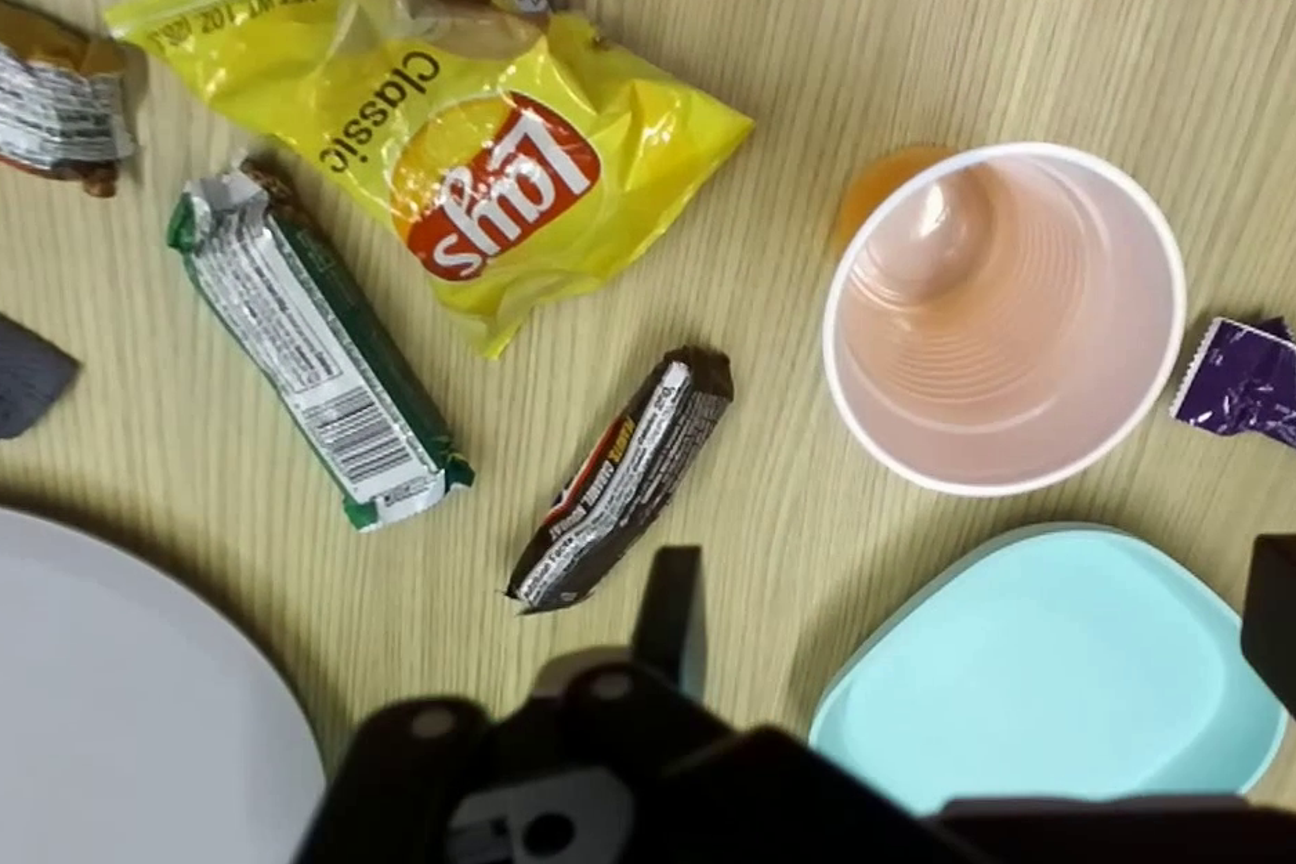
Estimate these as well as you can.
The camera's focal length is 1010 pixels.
> Judging by the image, how wide do you think the dark brown bar is?
A: 15.6cm B: 7.4cm C: 3.5cm D: 1.6cm
C: 3.5cm
> Find the distance between the dark brown bar and the camera.
A: 11.3cm B: 36.4cm C: 20.3cm D: 6.3cm
B: 36.4cm
> Please estimate how far the dark brown bar located at column 619, row 481 lies from the orange cup located at column 999, row 328.
A: 14.3cm B: 26.4cm C: 48.8cm
A: 14.3cm
> Report the depth value at the turquoise dish.
A: 26.0cm B: 44.4cm C: 75.7cm
B: 44.4cm
